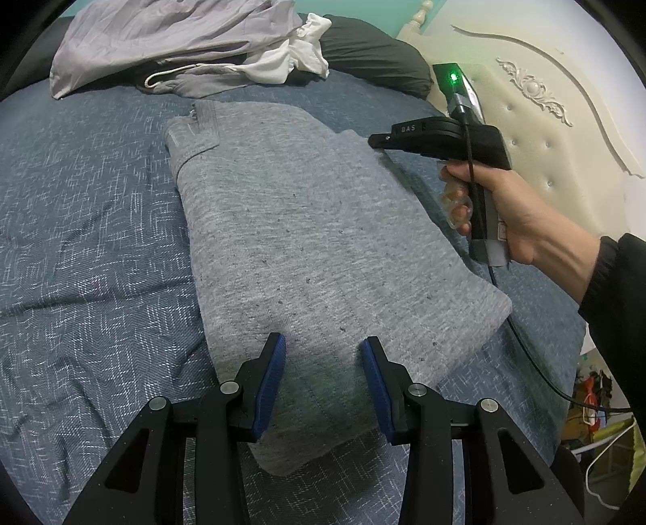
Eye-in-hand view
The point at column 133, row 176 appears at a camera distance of 15.7 cm.
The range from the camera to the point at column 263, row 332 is 11.3 cm.
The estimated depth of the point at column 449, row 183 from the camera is 22.4 cm.
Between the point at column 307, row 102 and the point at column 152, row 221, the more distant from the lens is the point at column 307, row 102.
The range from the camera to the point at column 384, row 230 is 18.6 cm.
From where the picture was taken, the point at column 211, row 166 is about 14.8 cm away.
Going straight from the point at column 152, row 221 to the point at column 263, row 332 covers 12.4 cm.
